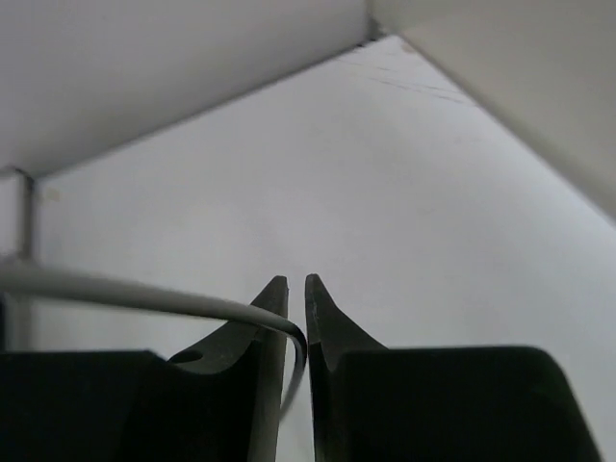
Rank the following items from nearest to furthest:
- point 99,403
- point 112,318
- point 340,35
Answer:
point 99,403 < point 112,318 < point 340,35

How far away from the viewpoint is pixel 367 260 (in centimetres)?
46.5

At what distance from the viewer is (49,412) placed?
3.1cm

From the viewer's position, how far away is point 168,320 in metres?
0.477

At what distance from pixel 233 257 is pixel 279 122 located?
26.6 centimetres

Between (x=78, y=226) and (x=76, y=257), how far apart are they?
0.210 feet

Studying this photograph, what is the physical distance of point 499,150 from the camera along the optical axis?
0.514m

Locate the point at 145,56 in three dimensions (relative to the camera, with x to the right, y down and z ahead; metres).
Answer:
(-0.275, -0.297, 0.631)

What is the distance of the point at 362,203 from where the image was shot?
1.687ft

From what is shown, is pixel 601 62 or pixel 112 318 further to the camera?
pixel 112 318

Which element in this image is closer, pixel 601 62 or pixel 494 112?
pixel 601 62

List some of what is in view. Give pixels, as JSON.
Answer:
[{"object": "thin grey cord", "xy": [115, 289]}]

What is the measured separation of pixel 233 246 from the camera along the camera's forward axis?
20.49 inches

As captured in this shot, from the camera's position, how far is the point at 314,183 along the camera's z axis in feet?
1.815

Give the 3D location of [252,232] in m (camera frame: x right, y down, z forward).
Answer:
(-0.079, -0.002, 0.528)

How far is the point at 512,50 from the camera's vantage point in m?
0.504

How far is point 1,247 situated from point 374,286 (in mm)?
590

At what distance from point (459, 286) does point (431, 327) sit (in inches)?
2.31
